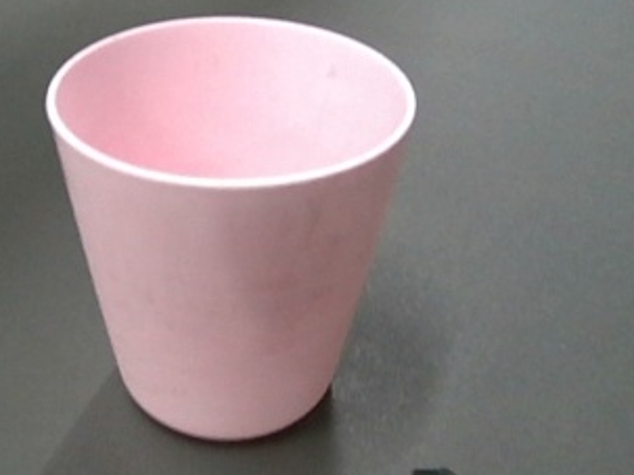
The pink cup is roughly 2.6 inches across.
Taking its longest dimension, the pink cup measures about 3.9 inches.
